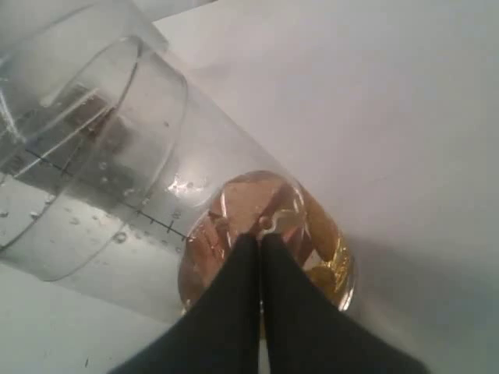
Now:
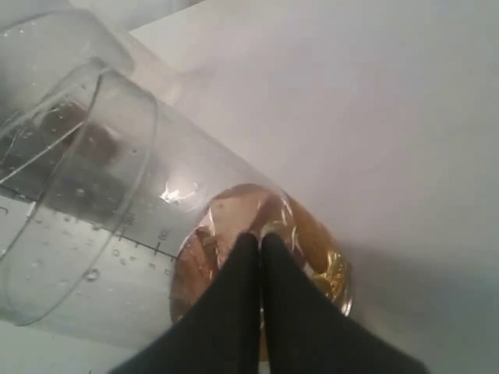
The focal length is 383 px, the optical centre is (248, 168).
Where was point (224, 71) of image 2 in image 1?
[238, 68]
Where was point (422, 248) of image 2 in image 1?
[426, 242]
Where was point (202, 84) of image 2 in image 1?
[215, 80]
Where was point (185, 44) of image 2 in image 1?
[200, 40]
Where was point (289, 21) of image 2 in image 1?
[304, 22]
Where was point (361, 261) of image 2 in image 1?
[365, 253]
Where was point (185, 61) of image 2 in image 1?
[198, 57]
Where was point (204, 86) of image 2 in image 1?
[217, 82]
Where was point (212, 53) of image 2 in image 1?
[226, 50]
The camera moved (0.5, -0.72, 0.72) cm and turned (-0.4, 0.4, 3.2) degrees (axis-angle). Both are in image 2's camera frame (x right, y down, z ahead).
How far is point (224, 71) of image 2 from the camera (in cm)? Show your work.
Match in image 1: (238, 68)
Lens distortion: small
With the camera's turn undone = (238, 68) rotated by (0.4, -0.4, -3.2) degrees = (230, 66)
Shift in x = 230 − 224 = 6 px, too small to triangulate
Depth ≈ 41.2 cm
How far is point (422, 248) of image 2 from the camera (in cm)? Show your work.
Match in image 1: (426, 242)
Lens distortion: small
With the camera's turn undone = (426, 242) rotated by (0.4, -0.4, -3.2) degrees = (426, 229)
Shift in y = 229 − 248 = -19 px
Pixels from centre = 229 − 168 = 61 px
Depth = (focal length × move down − pixels from centre × move ahead) ÷ shift = (383 × (-0.72) − 61 × 0.72) ÷ (-19) = (-275.76 − 43.92) ÷ (-19) = -319.68 ÷ (-19) = 16.8 cm
